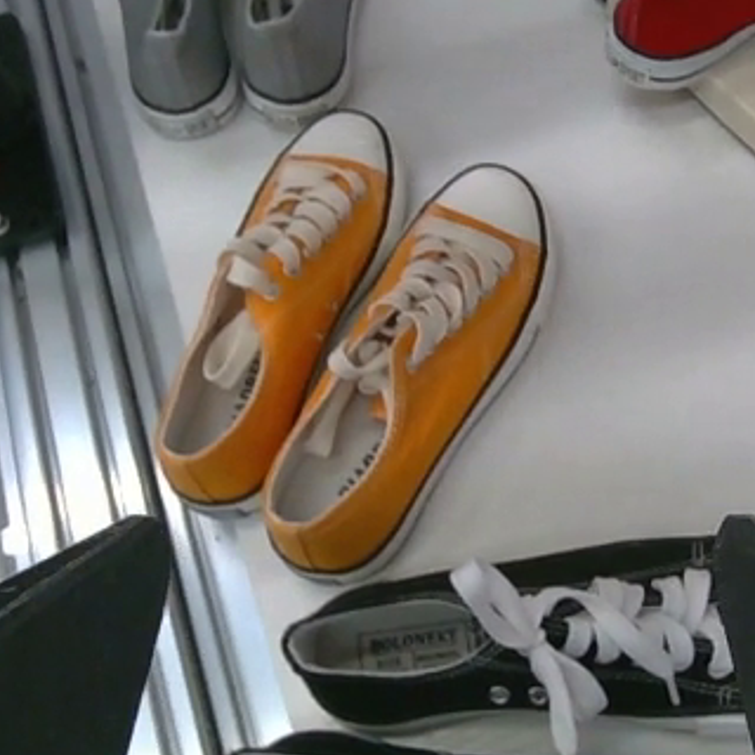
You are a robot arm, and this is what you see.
<question>Sorting the orange shoe at 449,324 and the black shoe at 600,631 by pixel x in ascending order, which comes first, the black shoe at 600,631 or the orange shoe at 449,324?</question>
<answer>the orange shoe</answer>
<question>Starting your eye at the orange shoe at 449,324 in the image and moving it to the black shoe at 600,631, does your gaze move right or left?</question>
<answer>right</answer>
